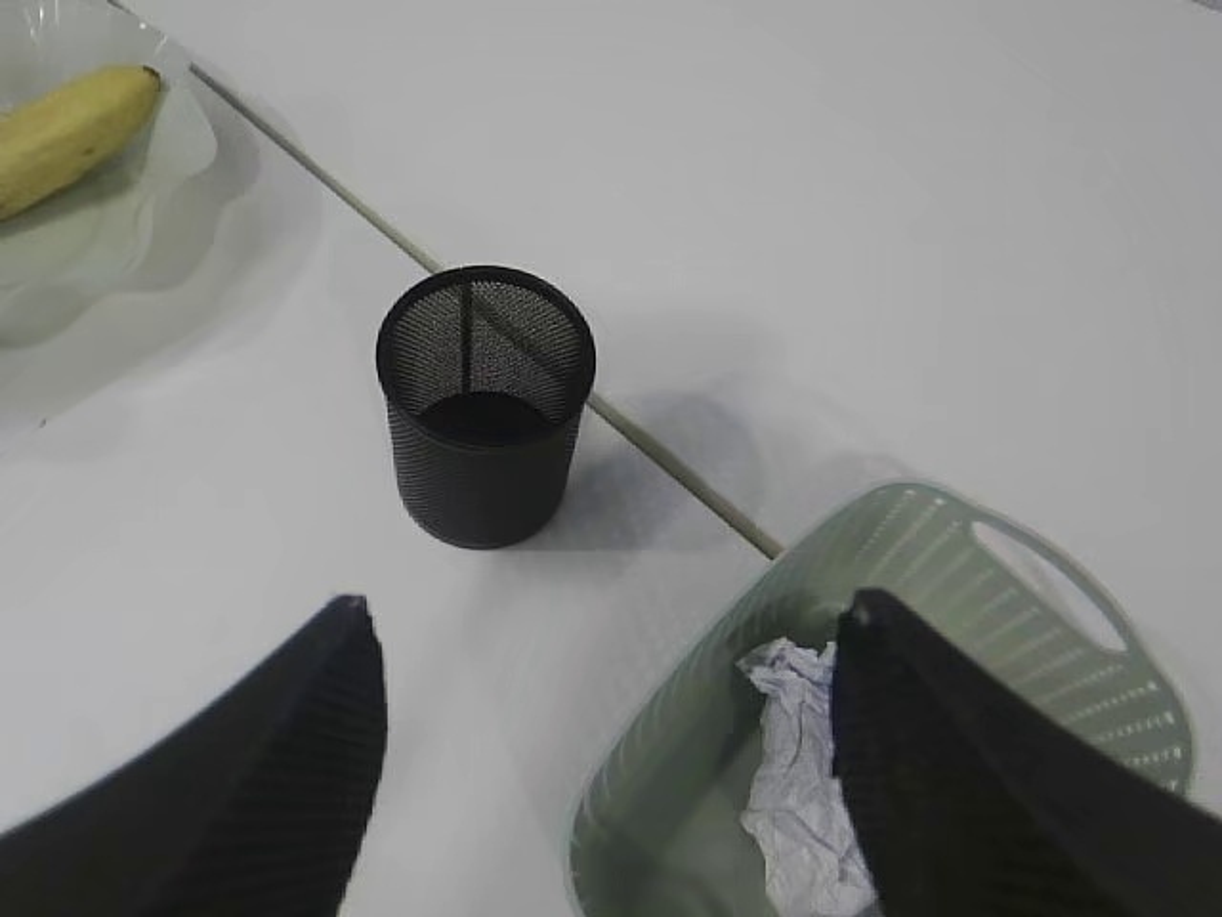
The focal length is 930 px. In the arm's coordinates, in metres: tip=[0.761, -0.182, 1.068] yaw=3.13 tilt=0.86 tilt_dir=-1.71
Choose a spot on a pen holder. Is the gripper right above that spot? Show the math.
Pen holder: at (485, 404)
Where the gripper would land: (492, 773)
Gap right in the picture ≈ -0.009 m
Gap up in the picture ≈ 0.164 m
Picture right, in the arm's axes = (cos(yaw), sin(yaw)) = (cos(3.13), sin(3.13)) = (-1.000, 0.012)
Picture up, in the arm's axes = (-sin(yaw), cos(yaw)) = (-0.012, -1.000)
Move = gap right × picture right + gap up × picture up = -0.009 × (-1.000, 0.012) + 0.164 × (-0.012, -1.000) = (0.007, -0.164) m
New position = tip + move = (0.761, -0.182) + (0.007, -0.164) = (0.768, -0.346) m
Length of the move = √(0.007² + (-0.164)²) = 0.164 m
Lined up (within 0.02 m)? 0.164 ≥ 0.02, so no
